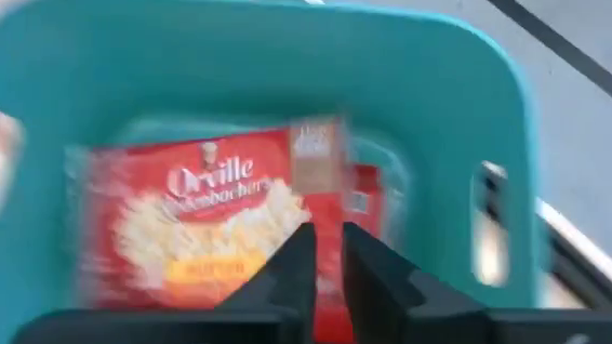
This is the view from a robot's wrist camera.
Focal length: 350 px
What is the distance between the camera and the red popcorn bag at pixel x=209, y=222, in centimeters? Roughly 20.7 centimeters
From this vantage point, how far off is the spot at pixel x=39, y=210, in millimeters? Roughly 214 millimeters
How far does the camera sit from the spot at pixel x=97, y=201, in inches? Roughly 8.5 inches
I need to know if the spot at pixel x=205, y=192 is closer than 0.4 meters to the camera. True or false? True
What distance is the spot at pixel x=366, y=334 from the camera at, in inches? Roughly 3.2 inches
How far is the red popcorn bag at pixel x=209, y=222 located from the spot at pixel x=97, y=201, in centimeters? Roughly 7.4 centimeters
